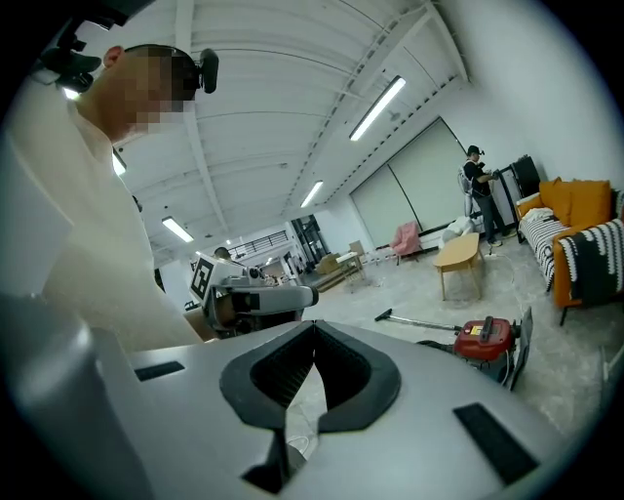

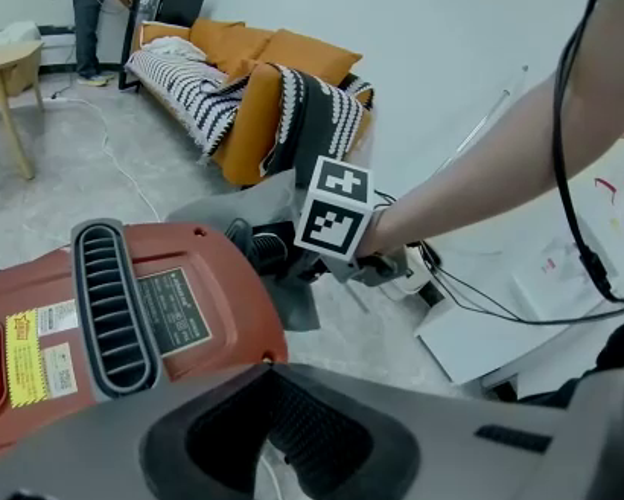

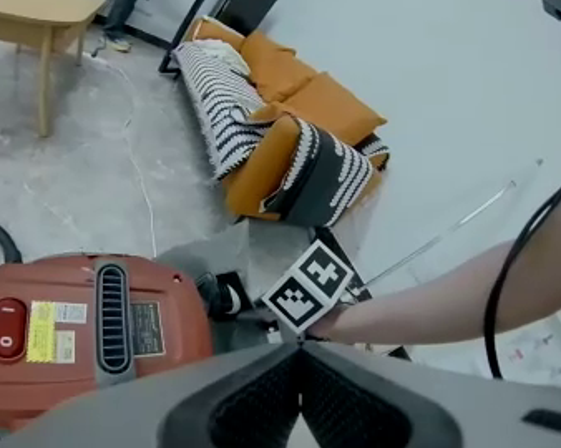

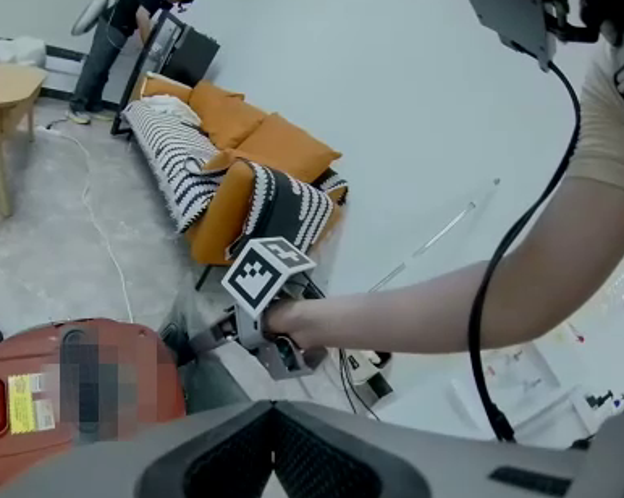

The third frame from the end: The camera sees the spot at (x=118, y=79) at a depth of 135 cm.
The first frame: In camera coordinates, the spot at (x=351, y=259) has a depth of 333 cm.
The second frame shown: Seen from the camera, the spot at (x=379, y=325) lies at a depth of 88 cm.
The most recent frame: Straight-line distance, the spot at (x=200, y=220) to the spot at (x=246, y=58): 187 cm.
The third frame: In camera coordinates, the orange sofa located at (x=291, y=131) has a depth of 73 cm.
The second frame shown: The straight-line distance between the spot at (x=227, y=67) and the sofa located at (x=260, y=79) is 83 cm.
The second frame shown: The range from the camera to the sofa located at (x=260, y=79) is 54 cm.
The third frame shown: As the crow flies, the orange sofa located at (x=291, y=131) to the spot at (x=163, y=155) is 74 cm.
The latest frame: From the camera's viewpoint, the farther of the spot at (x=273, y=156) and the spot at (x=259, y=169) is the spot at (x=273, y=156).
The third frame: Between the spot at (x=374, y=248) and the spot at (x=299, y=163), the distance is 70 cm.
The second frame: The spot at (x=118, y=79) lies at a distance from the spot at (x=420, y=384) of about 304 cm.
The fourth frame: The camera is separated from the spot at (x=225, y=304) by 98 cm.
